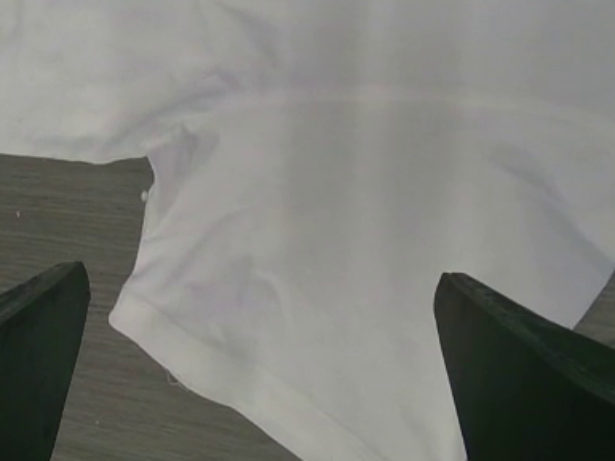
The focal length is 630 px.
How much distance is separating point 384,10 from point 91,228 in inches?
7.21

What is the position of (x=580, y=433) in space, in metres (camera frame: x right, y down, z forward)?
(0.035, 0.026, 0.084)

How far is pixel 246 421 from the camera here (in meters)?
0.323

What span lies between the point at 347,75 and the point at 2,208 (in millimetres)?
204

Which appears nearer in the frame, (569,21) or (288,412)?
(569,21)

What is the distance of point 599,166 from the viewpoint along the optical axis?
0.843ft

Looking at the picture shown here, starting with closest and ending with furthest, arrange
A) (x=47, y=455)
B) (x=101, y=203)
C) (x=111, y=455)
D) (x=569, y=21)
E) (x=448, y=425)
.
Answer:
(x=47, y=455) < (x=569, y=21) < (x=448, y=425) < (x=101, y=203) < (x=111, y=455)

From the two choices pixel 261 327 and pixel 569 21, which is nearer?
pixel 569 21

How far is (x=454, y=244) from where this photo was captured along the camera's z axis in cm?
27.8

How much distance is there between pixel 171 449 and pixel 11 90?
0.691 feet

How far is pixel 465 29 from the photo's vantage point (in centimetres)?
25.9

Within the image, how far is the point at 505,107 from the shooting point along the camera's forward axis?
261mm

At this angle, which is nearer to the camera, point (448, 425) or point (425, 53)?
point (425, 53)

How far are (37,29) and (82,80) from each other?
3.6cm

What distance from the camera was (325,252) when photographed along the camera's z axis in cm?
29.4

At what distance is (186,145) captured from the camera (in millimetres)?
299

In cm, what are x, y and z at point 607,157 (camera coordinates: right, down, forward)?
(12.0, -3.0, 25.6)

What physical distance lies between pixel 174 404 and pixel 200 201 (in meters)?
0.112

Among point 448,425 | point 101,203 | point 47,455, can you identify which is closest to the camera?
point 47,455

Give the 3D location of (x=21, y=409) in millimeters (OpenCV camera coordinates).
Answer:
(-51, 32, 109)

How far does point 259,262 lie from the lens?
0.994ft

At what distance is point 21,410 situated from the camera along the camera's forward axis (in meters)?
0.110

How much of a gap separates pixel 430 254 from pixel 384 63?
0.086 meters
